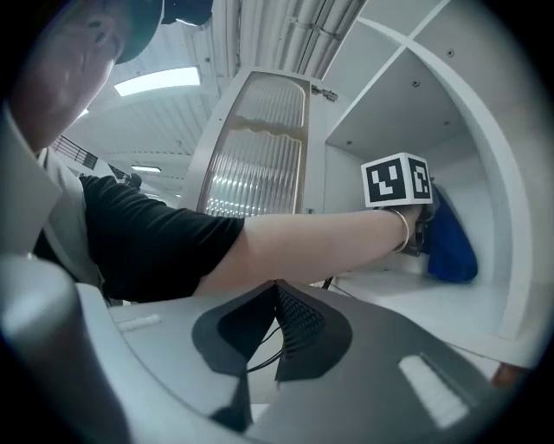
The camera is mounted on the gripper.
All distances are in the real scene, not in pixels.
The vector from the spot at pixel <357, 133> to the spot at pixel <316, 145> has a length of 101mm.
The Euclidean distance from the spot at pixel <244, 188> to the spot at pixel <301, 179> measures 123mm.
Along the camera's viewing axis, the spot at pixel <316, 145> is 292mm out.
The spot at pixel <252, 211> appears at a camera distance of 257mm.
